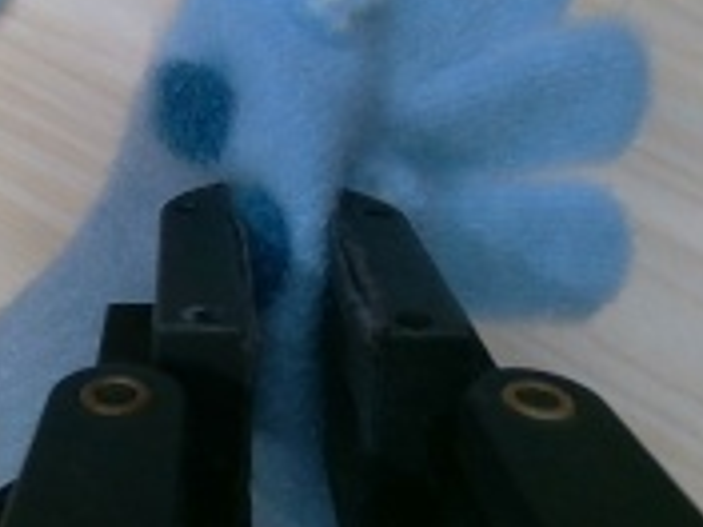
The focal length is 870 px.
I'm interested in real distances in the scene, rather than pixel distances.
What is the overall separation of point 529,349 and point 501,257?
91 millimetres

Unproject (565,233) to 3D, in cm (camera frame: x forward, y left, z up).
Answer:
(10.6, -2.4, 0.4)

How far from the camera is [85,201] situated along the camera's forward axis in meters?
0.19

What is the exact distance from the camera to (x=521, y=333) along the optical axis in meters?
0.19

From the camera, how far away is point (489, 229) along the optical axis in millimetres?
104

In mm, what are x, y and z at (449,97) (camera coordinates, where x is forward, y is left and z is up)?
(97, -10, 18)

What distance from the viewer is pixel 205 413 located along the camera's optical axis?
71 millimetres

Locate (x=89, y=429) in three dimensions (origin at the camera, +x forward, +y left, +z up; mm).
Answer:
(61, 19, -12)

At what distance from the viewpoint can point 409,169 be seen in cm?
9.9

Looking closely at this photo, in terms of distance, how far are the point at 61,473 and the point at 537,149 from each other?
67 millimetres

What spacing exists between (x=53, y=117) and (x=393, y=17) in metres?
0.12

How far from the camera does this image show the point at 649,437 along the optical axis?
7.51 inches

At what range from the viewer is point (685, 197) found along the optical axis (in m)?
0.20

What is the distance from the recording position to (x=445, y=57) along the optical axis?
0.314 ft

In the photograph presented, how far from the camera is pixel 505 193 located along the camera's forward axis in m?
0.10
